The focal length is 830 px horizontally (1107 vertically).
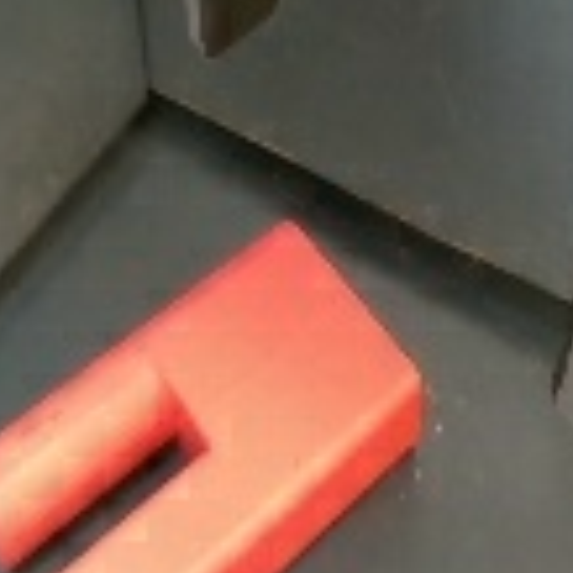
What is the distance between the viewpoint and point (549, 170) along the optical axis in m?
0.235

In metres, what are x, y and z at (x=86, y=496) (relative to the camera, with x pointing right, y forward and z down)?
(-0.049, 0.207, 0.039)

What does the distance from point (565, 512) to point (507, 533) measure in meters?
0.016

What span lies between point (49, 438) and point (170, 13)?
0.132 metres

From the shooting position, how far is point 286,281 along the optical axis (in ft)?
0.732

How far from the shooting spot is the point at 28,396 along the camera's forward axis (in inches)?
9.41

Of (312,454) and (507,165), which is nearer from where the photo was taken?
(312,454)

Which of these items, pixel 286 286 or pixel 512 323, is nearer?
pixel 286 286

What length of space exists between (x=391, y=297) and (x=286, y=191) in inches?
1.90

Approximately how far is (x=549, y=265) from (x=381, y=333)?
0.187 ft

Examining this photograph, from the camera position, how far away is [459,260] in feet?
0.841

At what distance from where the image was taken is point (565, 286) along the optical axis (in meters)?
0.231

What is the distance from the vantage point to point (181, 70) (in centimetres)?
28.7

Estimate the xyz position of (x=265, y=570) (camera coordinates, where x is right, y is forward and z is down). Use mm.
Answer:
(-5, 196, 51)

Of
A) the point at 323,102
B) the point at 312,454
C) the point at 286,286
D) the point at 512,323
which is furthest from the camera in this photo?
the point at 323,102

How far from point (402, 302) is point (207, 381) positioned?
70 mm

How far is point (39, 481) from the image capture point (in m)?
0.200

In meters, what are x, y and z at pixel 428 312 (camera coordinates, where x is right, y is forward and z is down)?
(0.043, 0.247, 0.006)

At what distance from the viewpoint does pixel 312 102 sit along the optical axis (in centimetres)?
26.6

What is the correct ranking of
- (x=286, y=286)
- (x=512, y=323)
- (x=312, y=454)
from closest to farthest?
(x=312, y=454)
(x=286, y=286)
(x=512, y=323)

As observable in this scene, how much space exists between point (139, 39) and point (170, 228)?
0.185 feet

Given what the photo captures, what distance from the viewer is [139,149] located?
290mm
